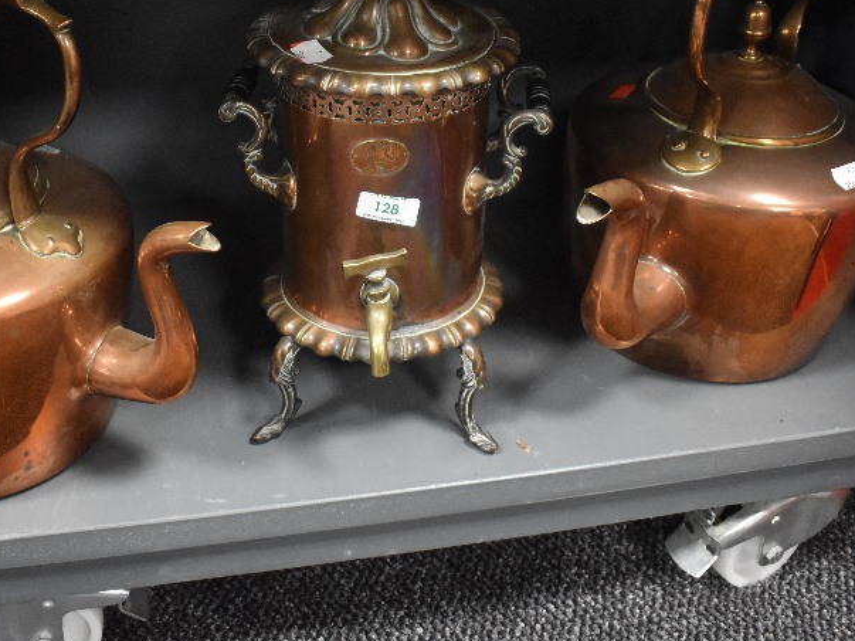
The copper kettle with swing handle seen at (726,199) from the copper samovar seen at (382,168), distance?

22.0 centimetres.

